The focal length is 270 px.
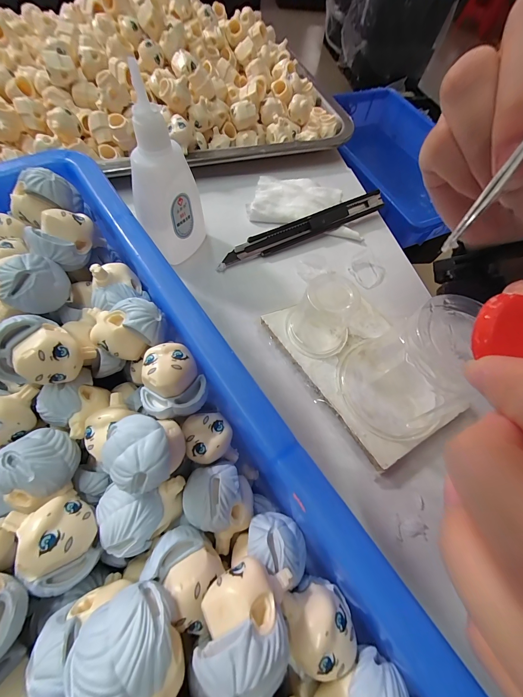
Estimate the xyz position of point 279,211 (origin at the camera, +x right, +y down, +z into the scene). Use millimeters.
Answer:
(14, -109, 218)

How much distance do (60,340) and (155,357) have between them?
3.4 centimetres

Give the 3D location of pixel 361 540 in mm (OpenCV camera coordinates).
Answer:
(29, 55, 78)

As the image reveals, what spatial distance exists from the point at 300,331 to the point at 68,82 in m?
0.26

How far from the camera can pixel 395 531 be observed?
0.13 meters

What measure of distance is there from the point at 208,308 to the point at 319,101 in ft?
0.92

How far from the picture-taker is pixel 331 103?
0.920 ft

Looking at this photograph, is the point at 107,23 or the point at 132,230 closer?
the point at 132,230

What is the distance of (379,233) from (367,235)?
0.48 inches

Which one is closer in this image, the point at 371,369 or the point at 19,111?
the point at 371,369

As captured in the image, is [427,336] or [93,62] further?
[93,62]

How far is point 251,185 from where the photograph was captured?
241 millimetres

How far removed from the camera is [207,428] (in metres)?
0.10

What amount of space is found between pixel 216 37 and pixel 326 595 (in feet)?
1.36

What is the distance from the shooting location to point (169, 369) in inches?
3.73

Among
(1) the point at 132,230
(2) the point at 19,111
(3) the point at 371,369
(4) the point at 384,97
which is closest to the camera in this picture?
(1) the point at 132,230

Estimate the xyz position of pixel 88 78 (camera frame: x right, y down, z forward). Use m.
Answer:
(-0.139, -0.216, 0.217)

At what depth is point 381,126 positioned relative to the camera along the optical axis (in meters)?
0.62

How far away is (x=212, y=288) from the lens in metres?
0.19

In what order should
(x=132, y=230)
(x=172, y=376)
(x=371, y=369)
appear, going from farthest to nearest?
(x=371, y=369) > (x=132, y=230) > (x=172, y=376)

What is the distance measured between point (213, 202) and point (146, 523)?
22.8cm

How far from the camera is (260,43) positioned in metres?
0.28

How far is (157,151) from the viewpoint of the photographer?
0.14m
